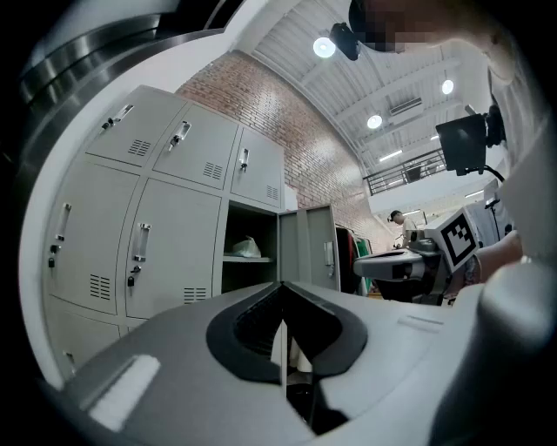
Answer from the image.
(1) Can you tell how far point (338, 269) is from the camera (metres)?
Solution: 0.442
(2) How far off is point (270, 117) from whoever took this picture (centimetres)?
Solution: 147.6
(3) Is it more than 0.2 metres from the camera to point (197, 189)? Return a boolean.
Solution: True
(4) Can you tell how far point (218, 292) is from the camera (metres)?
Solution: 0.373
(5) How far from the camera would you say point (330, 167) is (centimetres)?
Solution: 234.3
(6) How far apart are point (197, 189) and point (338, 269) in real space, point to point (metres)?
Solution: 0.573
